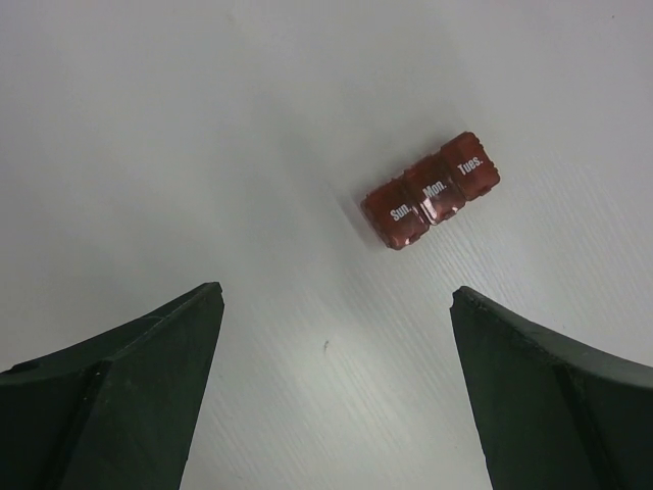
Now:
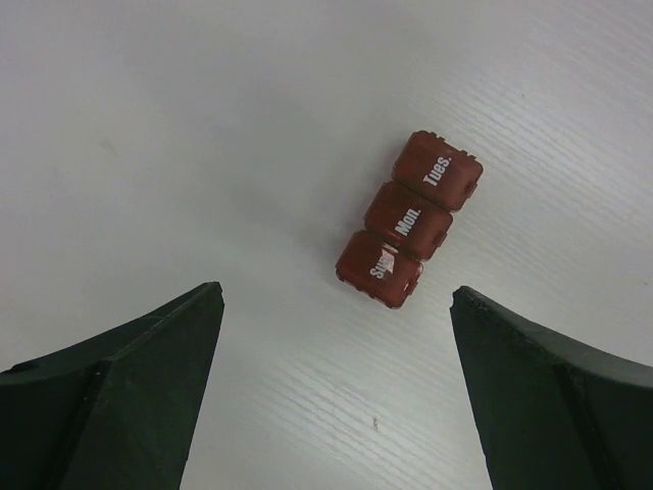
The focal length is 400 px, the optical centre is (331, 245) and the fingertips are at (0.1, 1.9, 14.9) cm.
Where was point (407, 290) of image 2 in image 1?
[410, 240]
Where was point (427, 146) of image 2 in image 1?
[469, 146]
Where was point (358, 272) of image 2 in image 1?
[380, 210]
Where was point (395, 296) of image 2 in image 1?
[400, 240]
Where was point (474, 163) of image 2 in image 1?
[495, 174]
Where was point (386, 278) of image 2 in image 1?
[400, 222]
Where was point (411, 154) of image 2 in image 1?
[457, 145]
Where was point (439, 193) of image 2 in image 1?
[463, 182]
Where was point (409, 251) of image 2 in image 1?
[426, 211]
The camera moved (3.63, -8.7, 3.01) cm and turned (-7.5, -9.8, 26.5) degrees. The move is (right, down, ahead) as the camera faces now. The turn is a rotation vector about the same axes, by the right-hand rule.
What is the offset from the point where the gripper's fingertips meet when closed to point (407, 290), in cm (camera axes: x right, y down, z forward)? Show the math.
In image 1: (410, 240)
Lens distortion: small
Without the rotation = (410, 240) rotated by (7.5, 9.8, -26.5) degrees = (460, 134)
Disparity in y = 134 - 290 = -156 px
Pixels from centre = 134 - 245 = -111 px
Depth = (focal length * move down - pixels from centre * move ahead) / disparity = (400 * (-8.7) - (-111) * 3.01) / (-156) = (-3480 - (-334.11)) / (-156) = -3145.89 / (-156) = 20.2 cm
Right of the camera = (x - centre x) * depth / focal length = (407 - 331) * 20.2 / 400 = 3.8 cm
Down from the camera = (y - centre y) * depth / focal length = (290 - 245) * 20.2 / 400 = 2.3 cm
Offset = (right, down, depth) - fingertips = (3.8, 2.3, 20.2) - (0.1, 1.9, 14.9) = (3.7, 0.4, 5.3) cm
Is that point where the fingertips would close? no
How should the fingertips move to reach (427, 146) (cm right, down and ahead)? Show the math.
In image 1: (469, 146)
Lens distortion: small
Without the rotation = (469, 146) rotated by (7.5, 9.8, -26.5) degrees = (478, 5)
Disparity in y = 5 - 146 = -141 px
Pixels from centre = 5 - 245 = -240 px
Depth = (focal length * move down - pixels from centre * move ahead) / disparity = (400 * (-8.7) - (-240) * 3.01) / (-141) = (-3480 - (-722.4)) / (-141) = -2757.6 / (-141) = 19.6 cm
Right of the camera = (x - centre x) * depth / focal length = (427 - 331) * 19.6 / 400 = 4.7 cm
Down from the camera = (y - centre y) * depth / focal length = (146 - 245) * 19.6 / 400 = -4.9 cm
Offset = (right, down, depth) - fingertips = (4.7, -4.9, 19.6) - (0.1, 1.9, 14.9) = (4.6, -6.8, 4.7) cm
Is that point where the fingertips would close? no
